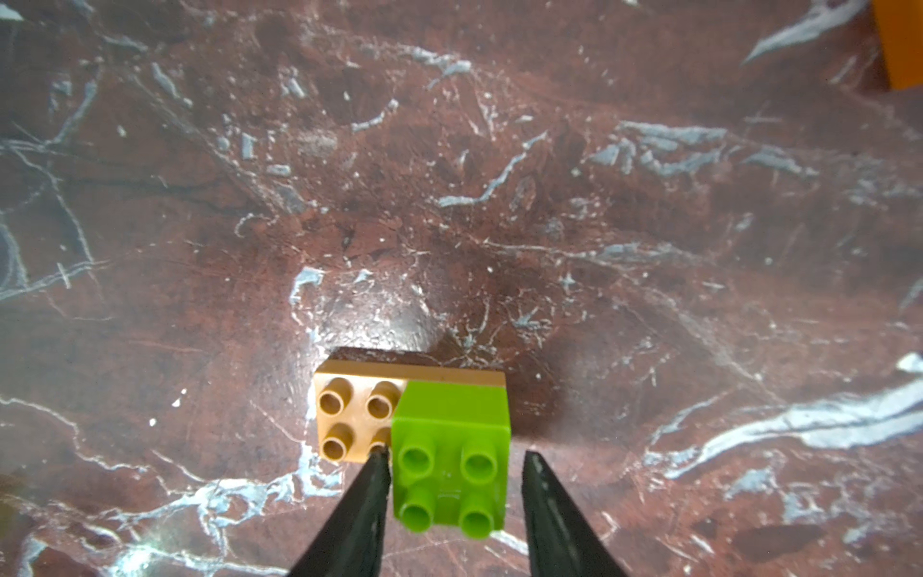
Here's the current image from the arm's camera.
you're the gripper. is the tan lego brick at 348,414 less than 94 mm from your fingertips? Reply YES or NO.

YES

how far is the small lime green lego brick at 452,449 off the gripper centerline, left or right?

1 mm to the left

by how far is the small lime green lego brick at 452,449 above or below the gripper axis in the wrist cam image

12 mm up

